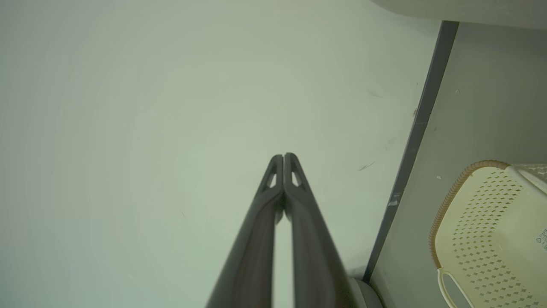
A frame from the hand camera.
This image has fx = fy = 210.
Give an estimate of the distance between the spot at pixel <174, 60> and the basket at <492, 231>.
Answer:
76.7 centimeters
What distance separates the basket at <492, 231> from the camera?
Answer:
42.4 centimeters
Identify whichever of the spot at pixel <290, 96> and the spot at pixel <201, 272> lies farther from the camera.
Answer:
the spot at pixel <201, 272>
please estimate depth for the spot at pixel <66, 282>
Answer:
89.7 centimeters
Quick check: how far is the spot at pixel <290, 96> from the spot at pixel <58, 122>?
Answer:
57.2 centimeters
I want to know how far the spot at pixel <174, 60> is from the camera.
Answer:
45.1 centimeters
